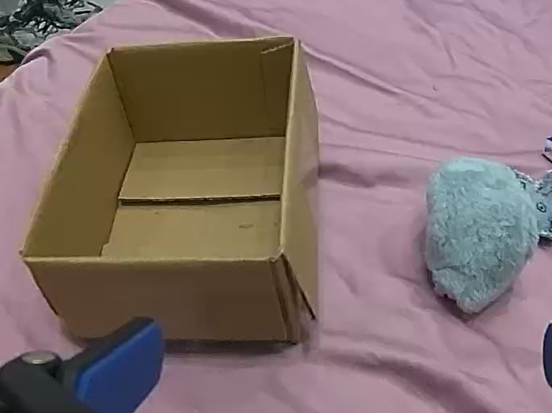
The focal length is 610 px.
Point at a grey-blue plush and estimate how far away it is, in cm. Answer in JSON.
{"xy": [481, 233], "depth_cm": 35.9}
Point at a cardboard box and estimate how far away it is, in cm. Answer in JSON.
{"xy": [174, 211], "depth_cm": 42.9}
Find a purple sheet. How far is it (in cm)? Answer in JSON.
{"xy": [435, 57], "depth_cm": 59.5}
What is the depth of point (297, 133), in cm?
36.5
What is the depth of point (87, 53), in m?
0.544
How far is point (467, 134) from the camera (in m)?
0.520
